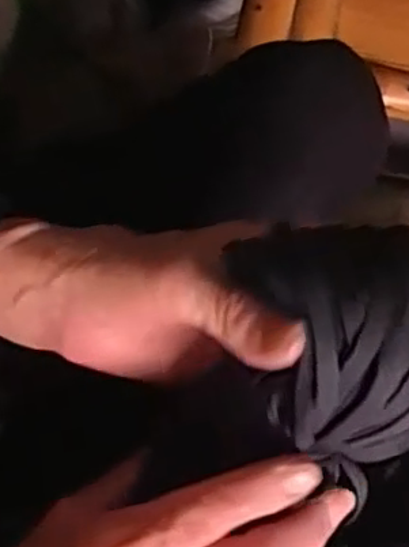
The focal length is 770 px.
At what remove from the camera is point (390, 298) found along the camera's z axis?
26.8cm

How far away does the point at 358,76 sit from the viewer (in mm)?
474

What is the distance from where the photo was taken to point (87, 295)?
0.316m

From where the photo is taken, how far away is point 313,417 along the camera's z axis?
0.284m

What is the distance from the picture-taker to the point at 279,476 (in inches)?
11.38

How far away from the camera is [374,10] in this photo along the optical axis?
2.353 ft

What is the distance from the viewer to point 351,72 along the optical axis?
473 mm

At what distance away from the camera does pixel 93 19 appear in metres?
0.893
